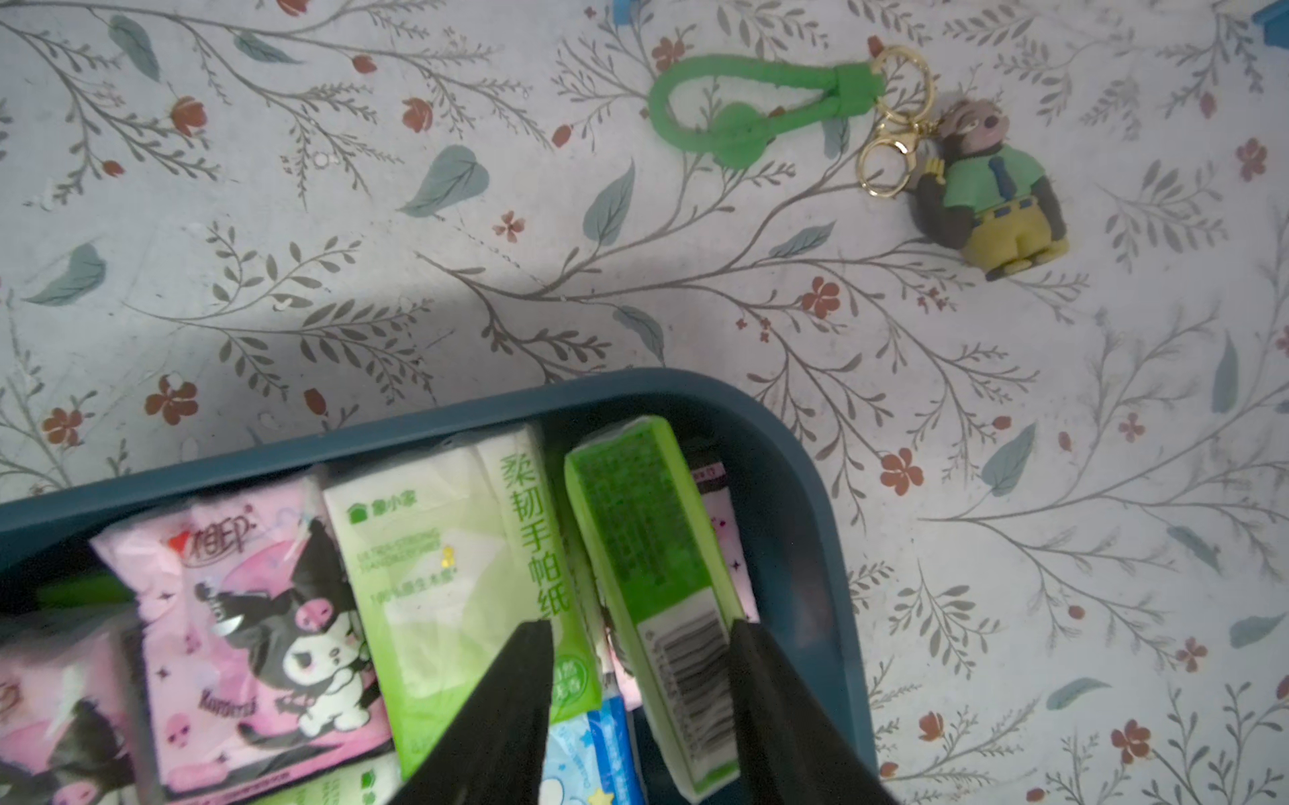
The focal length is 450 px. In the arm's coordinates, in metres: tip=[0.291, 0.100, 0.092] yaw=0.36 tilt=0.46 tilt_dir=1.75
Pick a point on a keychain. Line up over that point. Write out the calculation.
Keychain: at (991, 198)
Going straight down, the gripper lands at: (640, 644)
Offset right in the image ≈ 0.138 m
Offset up in the image ≈ 0.120 m
Image right, in the arm's axes = (cos(yaw), sin(yaw)) = (cos(0.36), sin(0.36)) = (0.936, 0.352)
Image up, in the arm's axes = (-sin(yaw), cos(yaw)) = (-0.352, 0.936)
Move = offset right × image right + offset up × image up = 0.138 × (0.936, 0.352) + 0.120 × (-0.352, 0.936) = (0.087, 0.161) m
Target = tip + move = (0.291, 0.100) + (0.087, 0.161) = (0.378, 0.261) m
Distance to move = √(0.087² + 0.161²) = 0.183 m
Already lined up (within 0.02 m)? 0.183 ≥ 0.02, so no
